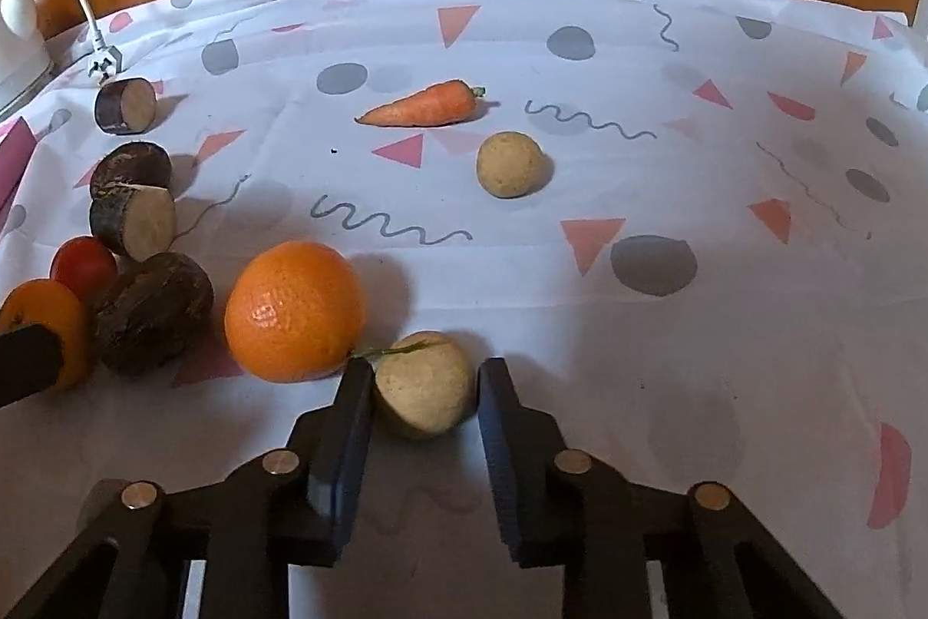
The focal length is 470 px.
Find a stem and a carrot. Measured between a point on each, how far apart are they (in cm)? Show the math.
Stem: pixel (406, 349), depth ≈ 11.7 cm
Carrot: pixel (424, 106), depth ≈ 22.0 cm
Difference in the image plane ≈ 9.3 cm
Depth difference = 22.0 − 11.7 = 10.3 cm
Distance = √(difference in the image plane² + depth difference²) = √(9.3² + 10.3²) = 13.9 cm
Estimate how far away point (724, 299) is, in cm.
13.6
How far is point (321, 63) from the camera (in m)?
0.28
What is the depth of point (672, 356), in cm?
12.5
